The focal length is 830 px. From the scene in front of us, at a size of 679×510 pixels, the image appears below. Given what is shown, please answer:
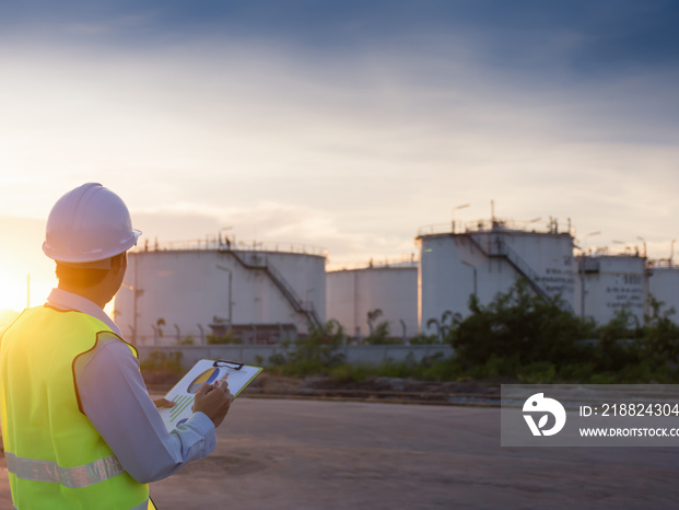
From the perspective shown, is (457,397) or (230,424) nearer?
(230,424)

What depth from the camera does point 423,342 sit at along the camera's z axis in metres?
37.4

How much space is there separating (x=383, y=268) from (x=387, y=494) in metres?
53.8

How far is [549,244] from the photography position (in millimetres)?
43971

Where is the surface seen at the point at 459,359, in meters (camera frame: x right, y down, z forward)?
(4.04, 3.51, 27.90)

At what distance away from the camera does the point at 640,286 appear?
5019cm

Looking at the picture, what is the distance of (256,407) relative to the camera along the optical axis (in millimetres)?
17228

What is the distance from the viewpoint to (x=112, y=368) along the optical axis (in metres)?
2.13

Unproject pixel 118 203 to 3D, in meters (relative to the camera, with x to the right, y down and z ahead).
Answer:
(-0.66, -0.16, 2.48)

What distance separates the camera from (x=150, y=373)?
31.5 metres

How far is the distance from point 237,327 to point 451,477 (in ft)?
118

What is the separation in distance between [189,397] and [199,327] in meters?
43.2

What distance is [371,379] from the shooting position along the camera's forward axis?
26.6m

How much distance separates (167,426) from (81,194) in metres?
0.80

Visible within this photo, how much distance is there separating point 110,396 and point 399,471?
305 inches

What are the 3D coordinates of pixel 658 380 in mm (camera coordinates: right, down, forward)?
(8697, 3412, 22716)

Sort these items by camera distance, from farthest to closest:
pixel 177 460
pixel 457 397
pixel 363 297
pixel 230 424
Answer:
pixel 363 297, pixel 457 397, pixel 230 424, pixel 177 460

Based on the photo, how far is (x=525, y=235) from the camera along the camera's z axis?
143 feet

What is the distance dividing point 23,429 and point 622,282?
5041cm

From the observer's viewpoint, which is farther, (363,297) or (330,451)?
(363,297)

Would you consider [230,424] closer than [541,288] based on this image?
Yes

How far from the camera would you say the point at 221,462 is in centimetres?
1027

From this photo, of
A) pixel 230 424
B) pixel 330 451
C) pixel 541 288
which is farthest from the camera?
pixel 541 288
